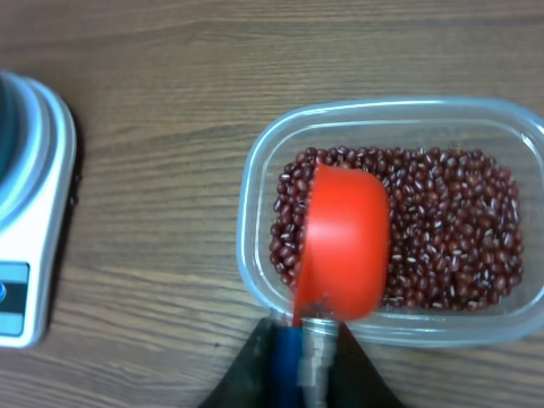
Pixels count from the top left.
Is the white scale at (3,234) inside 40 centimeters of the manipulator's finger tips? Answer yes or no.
yes

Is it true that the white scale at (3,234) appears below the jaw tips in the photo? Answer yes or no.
no

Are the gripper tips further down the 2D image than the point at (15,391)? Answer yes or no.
no

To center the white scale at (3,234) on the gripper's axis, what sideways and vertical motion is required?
24.1 centimeters to the left, then 7.0 centimeters down

